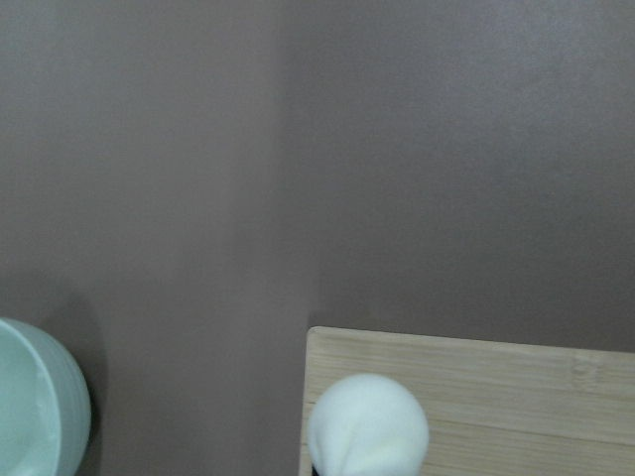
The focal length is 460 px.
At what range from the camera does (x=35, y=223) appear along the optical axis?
0.343 metres

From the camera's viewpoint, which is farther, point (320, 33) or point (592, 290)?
point (320, 33)

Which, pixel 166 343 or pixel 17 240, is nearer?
pixel 166 343

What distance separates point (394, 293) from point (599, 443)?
0.125 meters

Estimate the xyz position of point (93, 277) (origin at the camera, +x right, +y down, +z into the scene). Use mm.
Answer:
(-160, 29, 325)

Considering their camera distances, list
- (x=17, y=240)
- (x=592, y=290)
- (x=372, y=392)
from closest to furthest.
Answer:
(x=372, y=392) → (x=592, y=290) → (x=17, y=240)

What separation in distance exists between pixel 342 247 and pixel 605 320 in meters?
0.149

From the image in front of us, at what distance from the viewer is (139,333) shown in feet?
1.022

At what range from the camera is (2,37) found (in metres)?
0.371

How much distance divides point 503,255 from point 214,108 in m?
0.210

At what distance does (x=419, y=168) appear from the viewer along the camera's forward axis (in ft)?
0.911

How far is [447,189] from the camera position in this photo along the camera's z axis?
0.272m

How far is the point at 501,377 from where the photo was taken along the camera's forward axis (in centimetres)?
23.8

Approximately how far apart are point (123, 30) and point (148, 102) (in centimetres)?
6.4

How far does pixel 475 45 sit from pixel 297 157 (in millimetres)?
128

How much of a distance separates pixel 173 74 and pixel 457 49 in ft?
0.637

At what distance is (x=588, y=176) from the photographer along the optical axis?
0.255m

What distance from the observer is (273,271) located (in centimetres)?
29.3

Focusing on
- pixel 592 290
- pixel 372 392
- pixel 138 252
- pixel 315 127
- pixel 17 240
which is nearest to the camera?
pixel 372 392

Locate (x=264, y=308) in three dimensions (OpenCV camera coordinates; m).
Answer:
(-0.035, 0.046, 0.292)

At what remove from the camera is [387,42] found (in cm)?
29.1

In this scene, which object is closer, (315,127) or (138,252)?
(315,127)

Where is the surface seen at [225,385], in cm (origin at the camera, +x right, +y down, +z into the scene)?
(-5.9, 9.5, 29.3)
